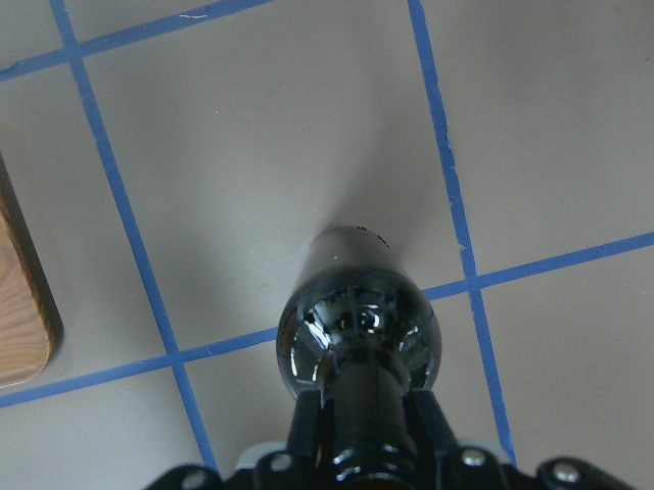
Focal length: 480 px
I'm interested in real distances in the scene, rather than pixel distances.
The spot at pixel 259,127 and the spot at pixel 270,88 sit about 3 cm from each other.
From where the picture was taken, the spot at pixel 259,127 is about 35 cm away.
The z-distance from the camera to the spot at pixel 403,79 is 34 cm.
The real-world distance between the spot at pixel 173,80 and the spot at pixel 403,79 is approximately 16 cm.
